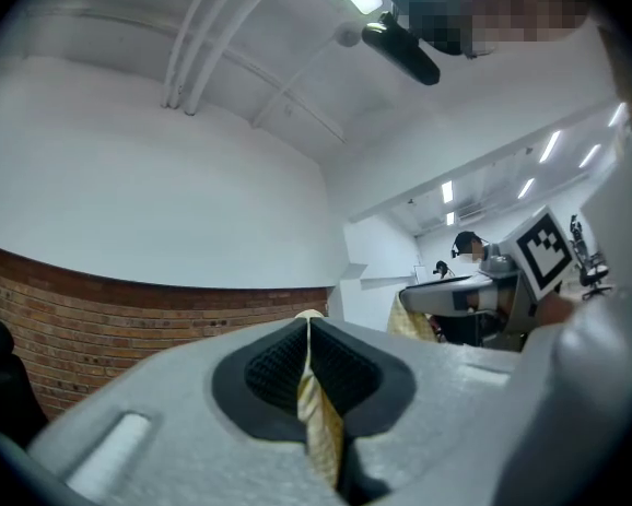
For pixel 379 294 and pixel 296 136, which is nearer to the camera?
pixel 296 136

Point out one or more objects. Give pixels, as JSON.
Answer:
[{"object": "pale yellow fabric garment", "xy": [320, 427]}]

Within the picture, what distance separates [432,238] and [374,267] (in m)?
4.749

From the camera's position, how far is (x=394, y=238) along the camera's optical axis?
3.881 m

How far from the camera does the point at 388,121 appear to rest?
146.8cm

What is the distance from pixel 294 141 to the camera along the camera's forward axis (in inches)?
67.84

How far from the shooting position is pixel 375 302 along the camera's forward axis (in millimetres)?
2599

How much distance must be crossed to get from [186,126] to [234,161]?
1.650 feet

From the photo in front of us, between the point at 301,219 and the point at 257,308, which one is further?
the point at 301,219

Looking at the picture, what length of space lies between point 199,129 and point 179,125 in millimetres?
166

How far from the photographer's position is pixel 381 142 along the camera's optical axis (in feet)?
5.059

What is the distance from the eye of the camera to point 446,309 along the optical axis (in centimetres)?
13.4

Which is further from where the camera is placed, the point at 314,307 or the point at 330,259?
the point at 330,259

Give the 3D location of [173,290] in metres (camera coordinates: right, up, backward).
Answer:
(-0.850, -0.240, -0.792)

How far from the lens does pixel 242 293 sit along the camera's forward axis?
3.686ft

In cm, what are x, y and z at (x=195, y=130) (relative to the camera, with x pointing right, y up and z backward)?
(-95.8, 95.9, -91.2)

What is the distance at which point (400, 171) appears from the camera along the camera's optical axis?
4.625ft

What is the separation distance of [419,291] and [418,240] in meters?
7.138
